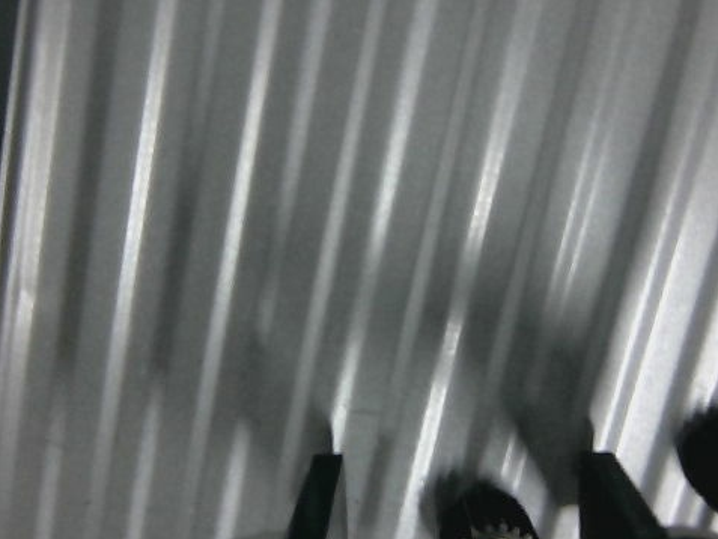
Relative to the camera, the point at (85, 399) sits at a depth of 15.9 centimeters.
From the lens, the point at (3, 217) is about 15.1 centimeters away.
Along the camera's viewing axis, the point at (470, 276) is 14.7 centimeters out.
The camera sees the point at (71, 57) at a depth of 14.2 centimeters.
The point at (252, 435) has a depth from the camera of 15.8 centimeters.
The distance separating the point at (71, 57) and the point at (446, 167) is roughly 7.8 centimeters.
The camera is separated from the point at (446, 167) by 14.3 centimeters.
